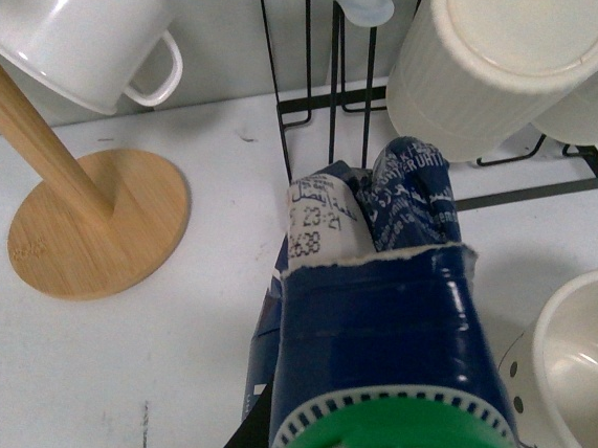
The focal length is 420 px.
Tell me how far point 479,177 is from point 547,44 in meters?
0.160

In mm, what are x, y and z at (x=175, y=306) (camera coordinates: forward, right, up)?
(271, -80, -53)

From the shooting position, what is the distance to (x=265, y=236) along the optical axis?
0.971ft

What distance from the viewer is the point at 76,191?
264mm

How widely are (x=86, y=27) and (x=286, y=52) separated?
0.554ft

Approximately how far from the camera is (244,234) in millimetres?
298

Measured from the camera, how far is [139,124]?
1.204ft

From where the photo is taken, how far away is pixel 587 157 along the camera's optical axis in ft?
1.005

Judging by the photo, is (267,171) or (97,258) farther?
(267,171)

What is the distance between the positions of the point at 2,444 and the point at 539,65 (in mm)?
324

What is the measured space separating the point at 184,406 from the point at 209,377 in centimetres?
2.0

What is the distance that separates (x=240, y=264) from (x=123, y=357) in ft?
0.302

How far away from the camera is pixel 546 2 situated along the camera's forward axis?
158mm

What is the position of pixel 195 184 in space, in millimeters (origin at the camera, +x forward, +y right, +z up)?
(326, -80, 30)

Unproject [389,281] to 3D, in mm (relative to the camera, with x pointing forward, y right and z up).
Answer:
(53, 12, -7)

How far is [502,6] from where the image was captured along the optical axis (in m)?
0.158

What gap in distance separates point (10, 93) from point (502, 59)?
22.4 centimetres

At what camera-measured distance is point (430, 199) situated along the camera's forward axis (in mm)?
59

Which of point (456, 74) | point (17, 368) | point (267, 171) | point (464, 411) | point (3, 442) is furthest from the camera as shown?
point (267, 171)

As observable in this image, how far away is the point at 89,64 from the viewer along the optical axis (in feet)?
0.653

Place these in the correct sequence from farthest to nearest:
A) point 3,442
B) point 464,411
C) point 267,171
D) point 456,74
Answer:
point 267,171 > point 3,442 > point 456,74 > point 464,411

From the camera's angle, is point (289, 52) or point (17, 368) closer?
point (17, 368)

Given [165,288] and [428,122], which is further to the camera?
[165,288]
